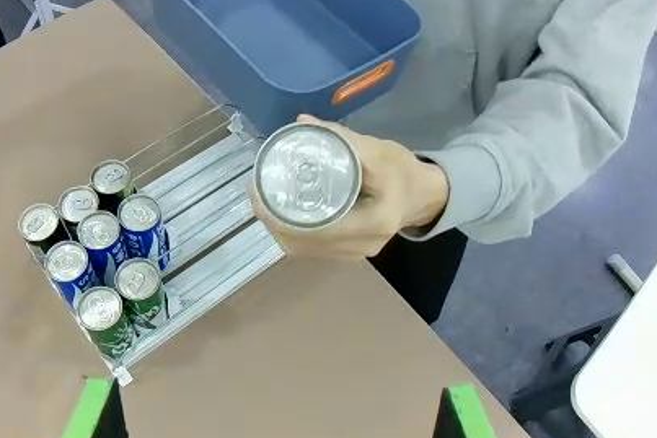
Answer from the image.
Q1. Verify: width of the green can at (101,316) > 2.2 centimetres? Return a boolean.
A1. true

Q2. what is distance between the green can at (101,316) and the blue bin at (291,26)
A2. 40.1 centimetres

